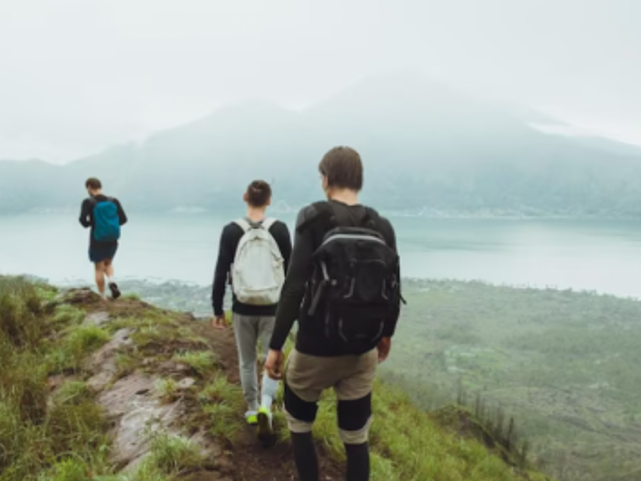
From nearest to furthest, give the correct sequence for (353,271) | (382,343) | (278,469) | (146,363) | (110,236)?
(353,271), (382,343), (278,469), (146,363), (110,236)

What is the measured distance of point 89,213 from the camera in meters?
8.18

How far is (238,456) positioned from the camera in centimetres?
390

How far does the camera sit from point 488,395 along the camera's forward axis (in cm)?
7371

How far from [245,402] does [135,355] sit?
1.95 m

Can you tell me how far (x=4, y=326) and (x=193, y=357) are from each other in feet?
9.74

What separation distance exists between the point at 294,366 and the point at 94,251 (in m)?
6.76

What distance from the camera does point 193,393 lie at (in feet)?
16.1

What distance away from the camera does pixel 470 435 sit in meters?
14.1

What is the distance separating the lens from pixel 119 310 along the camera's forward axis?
799 cm

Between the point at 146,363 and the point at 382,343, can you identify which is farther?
the point at 146,363

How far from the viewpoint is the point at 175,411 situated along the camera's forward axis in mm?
4573

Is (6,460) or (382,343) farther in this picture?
(6,460)

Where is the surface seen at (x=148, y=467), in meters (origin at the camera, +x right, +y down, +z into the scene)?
(-1.21, 1.63, 3.52)

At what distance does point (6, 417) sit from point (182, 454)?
170 centimetres

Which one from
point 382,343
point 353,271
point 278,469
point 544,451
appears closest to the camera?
point 353,271

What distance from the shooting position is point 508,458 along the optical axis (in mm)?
14737

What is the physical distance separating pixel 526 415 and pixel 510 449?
185ft

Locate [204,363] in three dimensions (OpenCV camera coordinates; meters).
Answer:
(-1.31, 1.42, 5.70)

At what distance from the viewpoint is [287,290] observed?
8.98ft

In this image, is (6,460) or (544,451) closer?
(6,460)

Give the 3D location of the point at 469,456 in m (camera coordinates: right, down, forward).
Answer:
(3.23, 4.71, 10.28)

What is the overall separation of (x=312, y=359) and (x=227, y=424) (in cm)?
203
